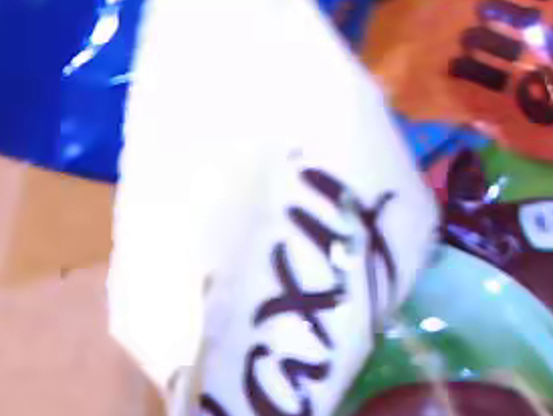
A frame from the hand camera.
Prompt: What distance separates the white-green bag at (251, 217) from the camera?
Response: approximately 114 millimeters

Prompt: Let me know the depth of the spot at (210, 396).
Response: approximately 111 millimeters

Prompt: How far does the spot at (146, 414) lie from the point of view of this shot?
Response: approximately 190 millimeters

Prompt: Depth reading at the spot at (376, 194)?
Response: approximately 116 millimeters

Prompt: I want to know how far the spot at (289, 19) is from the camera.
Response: approximately 122 millimeters

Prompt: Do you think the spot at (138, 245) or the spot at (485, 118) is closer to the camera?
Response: the spot at (138, 245)

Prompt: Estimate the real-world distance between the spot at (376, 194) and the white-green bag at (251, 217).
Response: approximately 16 millimeters

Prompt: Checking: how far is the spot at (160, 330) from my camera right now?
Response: approximately 111 millimeters

